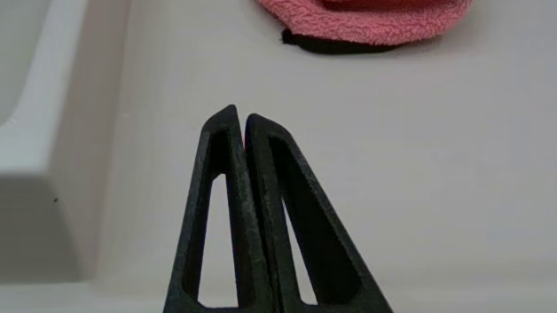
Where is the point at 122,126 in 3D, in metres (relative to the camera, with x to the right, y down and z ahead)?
(-0.073, -0.014, 0.261)

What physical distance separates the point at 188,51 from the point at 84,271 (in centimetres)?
14.1

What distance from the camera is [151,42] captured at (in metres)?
0.304

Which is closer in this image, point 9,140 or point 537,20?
point 9,140

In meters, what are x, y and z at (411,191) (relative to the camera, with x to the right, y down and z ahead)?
(0.054, 0.014, 0.245)

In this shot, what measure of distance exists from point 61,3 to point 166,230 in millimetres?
105

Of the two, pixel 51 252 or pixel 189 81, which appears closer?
pixel 51 252

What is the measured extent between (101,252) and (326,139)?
11.0 cm

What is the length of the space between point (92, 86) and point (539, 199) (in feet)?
0.621

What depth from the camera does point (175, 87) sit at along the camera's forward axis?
11.05 inches

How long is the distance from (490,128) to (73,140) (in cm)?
18.5

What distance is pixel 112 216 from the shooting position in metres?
0.226

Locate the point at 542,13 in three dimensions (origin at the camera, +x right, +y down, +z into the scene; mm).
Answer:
(145, -80, 339)

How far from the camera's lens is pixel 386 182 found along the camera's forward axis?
24.7cm

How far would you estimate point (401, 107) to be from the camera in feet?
0.914

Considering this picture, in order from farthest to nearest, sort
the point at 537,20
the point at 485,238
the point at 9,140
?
the point at 537,20, the point at 485,238, the point at 9,140

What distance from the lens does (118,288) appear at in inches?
8.10

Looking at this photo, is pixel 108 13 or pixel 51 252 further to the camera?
pixel 108 13

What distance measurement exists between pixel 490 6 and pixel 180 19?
6.95 inches

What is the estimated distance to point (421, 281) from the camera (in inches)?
8.56

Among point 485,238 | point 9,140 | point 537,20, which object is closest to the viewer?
point 9,140

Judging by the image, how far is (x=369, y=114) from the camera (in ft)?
0.901

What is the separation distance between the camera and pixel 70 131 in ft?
0.647
